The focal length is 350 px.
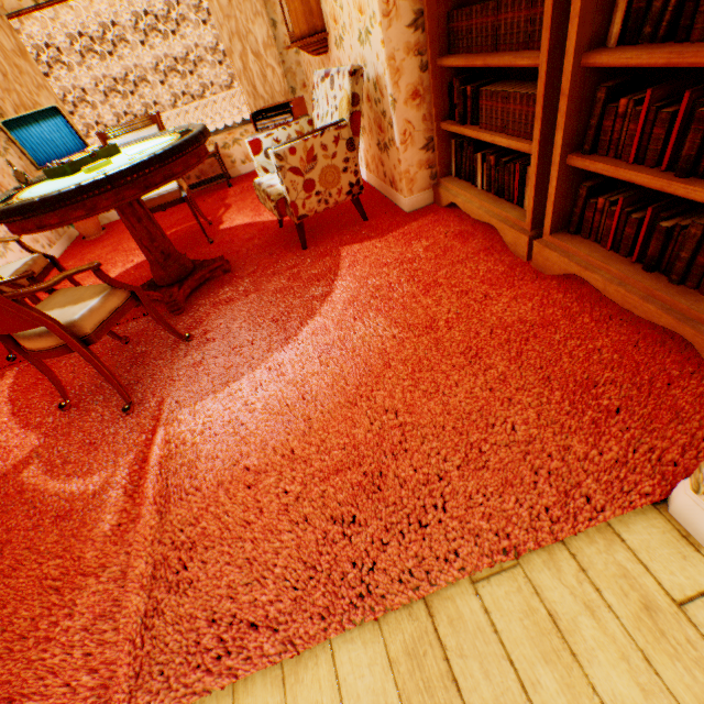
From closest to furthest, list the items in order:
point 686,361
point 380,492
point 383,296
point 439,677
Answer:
point 439,677, point 380,492, point 686,361, point 383,296

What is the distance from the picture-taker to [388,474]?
1526mm

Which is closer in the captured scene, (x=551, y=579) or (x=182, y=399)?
(x=551, y=579)

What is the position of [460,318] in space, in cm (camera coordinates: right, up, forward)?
(65, 20, 210)

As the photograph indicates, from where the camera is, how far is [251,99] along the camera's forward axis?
5492 mm

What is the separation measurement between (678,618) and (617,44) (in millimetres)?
2111

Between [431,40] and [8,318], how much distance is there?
10.3 feet

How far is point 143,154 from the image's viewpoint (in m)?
2.42

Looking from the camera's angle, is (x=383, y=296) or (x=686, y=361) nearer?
(x=686, y=361)

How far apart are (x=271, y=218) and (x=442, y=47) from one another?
2.42 meters

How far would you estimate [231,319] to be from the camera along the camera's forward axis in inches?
109

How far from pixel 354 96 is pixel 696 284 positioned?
2578mm

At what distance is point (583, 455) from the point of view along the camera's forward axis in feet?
4.57

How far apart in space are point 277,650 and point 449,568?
640mm

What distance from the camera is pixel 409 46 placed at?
2.60 meters

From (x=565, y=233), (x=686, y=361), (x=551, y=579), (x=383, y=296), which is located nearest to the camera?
(x=551, y=579)

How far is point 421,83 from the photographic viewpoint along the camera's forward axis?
2.76 metres

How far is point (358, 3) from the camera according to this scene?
270 cm

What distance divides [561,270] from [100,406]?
304cm

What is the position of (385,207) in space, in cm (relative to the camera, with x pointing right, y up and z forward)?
(35, 150, 364)

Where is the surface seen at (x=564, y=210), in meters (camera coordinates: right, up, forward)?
(1.22, 0.81, 2.01)

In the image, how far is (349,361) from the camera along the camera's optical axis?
208cm

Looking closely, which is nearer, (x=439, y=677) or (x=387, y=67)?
(x=439, y=677)
